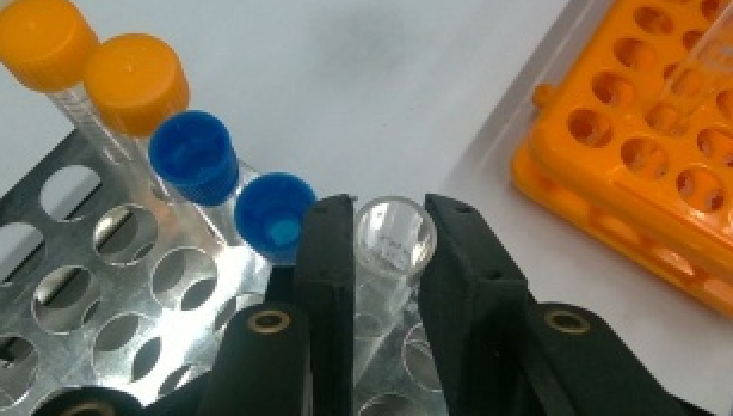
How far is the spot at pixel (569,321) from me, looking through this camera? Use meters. Around 0.075 meters.
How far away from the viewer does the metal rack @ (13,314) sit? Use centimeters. The metal rack @ (13,314) sits about 13.8 centimeters away.
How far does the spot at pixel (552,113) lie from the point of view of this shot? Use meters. Its depth is about 0.206 meters.
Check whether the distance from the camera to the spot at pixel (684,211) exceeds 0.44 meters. no
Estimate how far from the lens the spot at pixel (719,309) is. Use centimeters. The camera is 21.5 centimeters from the spot at pixel (719,309).
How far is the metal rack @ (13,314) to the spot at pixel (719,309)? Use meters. 0.252 meters or so.
